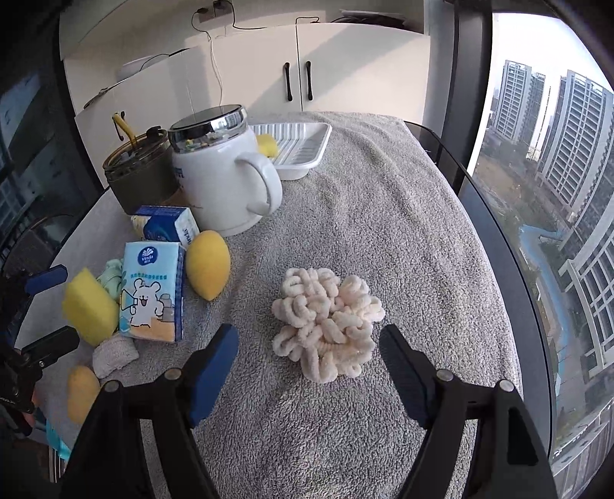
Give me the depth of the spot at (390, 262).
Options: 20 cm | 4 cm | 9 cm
20 cm
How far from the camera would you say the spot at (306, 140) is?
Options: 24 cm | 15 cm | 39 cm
39 cm
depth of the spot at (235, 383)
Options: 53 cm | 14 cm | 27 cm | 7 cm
14 cm
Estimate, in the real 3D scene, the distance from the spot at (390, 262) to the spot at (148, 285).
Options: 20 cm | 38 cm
20 cm
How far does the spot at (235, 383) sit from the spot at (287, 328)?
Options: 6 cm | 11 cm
6 cm
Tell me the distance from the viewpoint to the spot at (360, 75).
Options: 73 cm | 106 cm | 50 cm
50 cm
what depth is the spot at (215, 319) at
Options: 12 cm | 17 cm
17 cm
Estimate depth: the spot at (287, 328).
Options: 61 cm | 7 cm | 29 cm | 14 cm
14 cm
